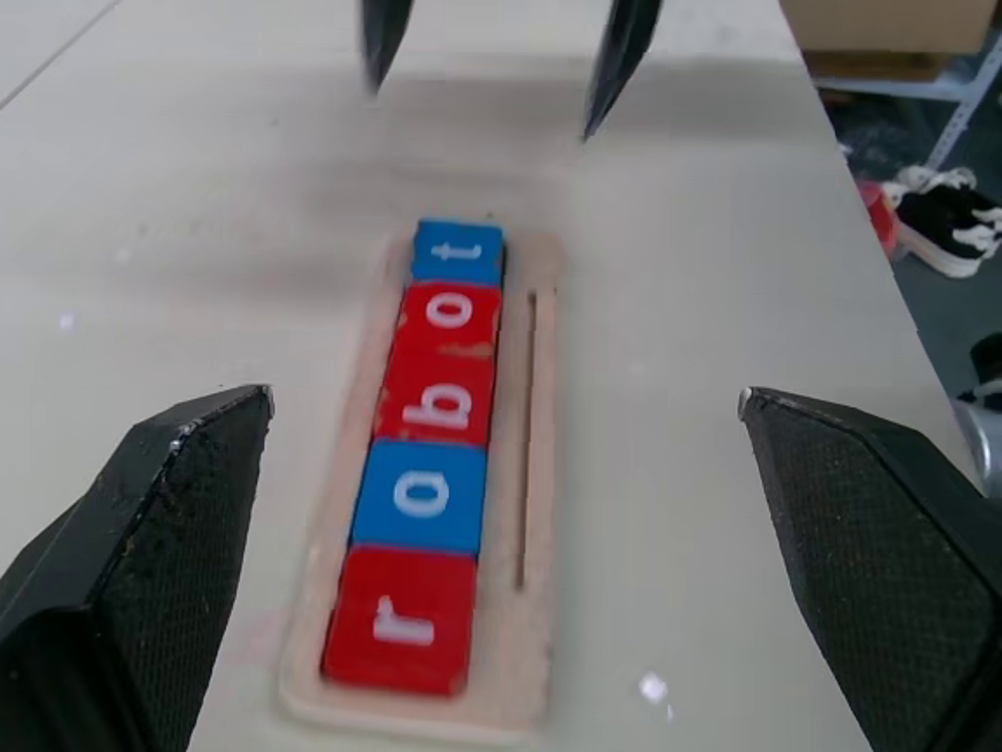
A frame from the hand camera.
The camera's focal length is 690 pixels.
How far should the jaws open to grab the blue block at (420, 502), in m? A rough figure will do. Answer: Probably around 0.03 m.
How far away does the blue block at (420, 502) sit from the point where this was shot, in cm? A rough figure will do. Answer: About 17 cm from the camera.
